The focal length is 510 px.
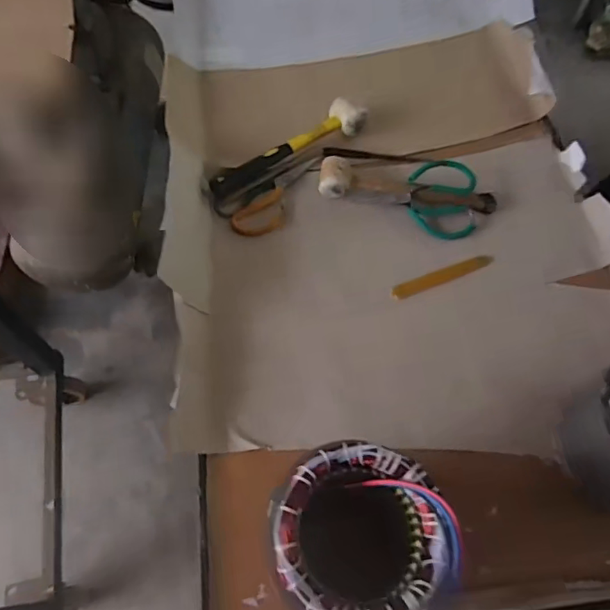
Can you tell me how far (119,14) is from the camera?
163.6cm

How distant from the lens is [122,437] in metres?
1.41

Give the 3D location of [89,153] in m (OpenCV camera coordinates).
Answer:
(-0.554, -0.390, 1.307)

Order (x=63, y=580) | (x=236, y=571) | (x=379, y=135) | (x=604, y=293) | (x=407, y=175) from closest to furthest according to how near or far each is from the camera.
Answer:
(x=236, y=571) < (x=604, y=293) < (x=407, y=175) < (x=379, y=135) < (x=63, y=580)

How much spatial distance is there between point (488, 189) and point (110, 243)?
1.00 m

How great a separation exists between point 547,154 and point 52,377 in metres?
1.18

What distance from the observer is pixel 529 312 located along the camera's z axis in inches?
26.45

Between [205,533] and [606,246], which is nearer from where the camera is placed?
[205,533]

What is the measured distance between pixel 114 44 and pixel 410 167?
3.398 ft

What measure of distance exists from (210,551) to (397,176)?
0.56 meters

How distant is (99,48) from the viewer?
1.32 metres

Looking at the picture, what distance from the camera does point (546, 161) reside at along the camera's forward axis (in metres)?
0.80

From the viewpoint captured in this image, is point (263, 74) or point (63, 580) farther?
point (63, 580)

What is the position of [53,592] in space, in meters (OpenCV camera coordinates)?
(-0.521, 0.595, 1.053)

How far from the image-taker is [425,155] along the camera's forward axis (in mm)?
841

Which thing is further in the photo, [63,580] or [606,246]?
[63,580]

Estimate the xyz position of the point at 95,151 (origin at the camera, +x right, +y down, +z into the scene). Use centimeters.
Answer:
(-54.0, -39.5, 131.2)

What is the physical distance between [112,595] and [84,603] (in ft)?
0.20

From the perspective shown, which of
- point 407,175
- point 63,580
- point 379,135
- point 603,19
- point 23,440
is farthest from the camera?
point 603,19

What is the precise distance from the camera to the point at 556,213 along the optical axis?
29.62 inches

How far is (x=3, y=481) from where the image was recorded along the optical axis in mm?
1472

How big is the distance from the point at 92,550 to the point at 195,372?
91.5 centimetres

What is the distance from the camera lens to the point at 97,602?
119.1cm
